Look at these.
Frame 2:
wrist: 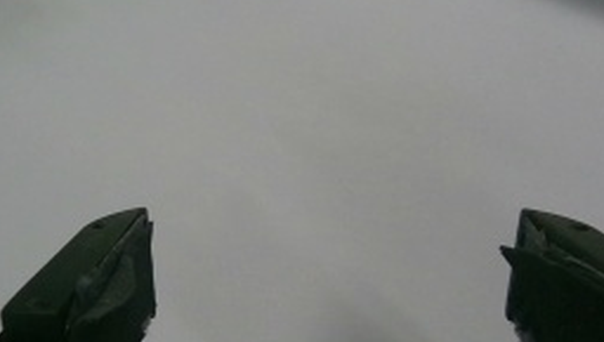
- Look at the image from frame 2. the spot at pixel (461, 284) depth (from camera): 15.8 centimeters
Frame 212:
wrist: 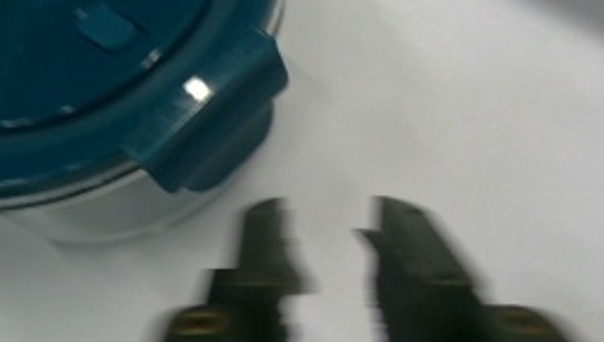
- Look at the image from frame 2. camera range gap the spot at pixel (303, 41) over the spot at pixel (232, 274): 6.1 centimeters
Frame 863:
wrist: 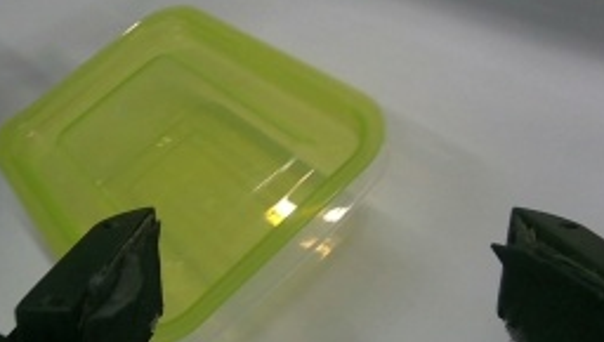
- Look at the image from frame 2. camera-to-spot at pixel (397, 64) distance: 21.4 centimeters
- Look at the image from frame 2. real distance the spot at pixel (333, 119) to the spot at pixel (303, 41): 4.7 centimeters
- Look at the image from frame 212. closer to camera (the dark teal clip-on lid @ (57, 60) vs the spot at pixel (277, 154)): The dark teal clip-on lid @ (57, 60)
